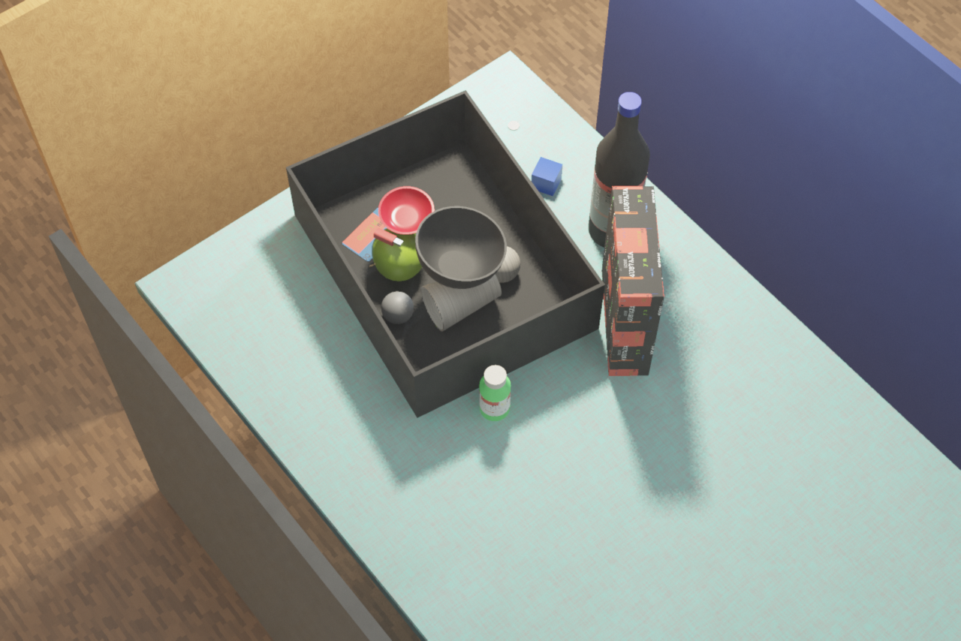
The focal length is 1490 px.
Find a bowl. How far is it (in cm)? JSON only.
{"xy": [405, 209], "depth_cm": 217.9}
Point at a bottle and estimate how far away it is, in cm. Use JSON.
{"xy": [617, 164], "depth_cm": 207.7}
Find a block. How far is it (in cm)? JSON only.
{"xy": [546, 176], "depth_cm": 226.9}
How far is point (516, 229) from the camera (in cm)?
226.0
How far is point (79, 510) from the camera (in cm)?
270.9
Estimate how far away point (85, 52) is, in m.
2.081
